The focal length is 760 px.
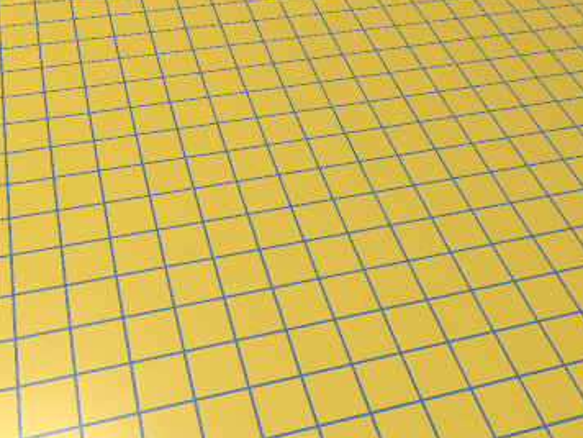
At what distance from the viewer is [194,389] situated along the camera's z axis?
1.067 feet

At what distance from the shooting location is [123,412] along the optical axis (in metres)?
0.316

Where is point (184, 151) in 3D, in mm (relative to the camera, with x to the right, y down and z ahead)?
(-59, -37, 414)

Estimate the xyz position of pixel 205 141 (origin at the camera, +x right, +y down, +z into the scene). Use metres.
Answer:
(-0.048, -0.043, 0.420)

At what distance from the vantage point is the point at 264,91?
1.482 feet

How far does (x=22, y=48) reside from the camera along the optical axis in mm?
459

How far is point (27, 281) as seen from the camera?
35.2cm

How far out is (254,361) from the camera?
13.22 inches

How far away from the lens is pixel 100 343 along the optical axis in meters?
0.335

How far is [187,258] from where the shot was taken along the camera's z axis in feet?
1.207

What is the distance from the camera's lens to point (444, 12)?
0.521 m
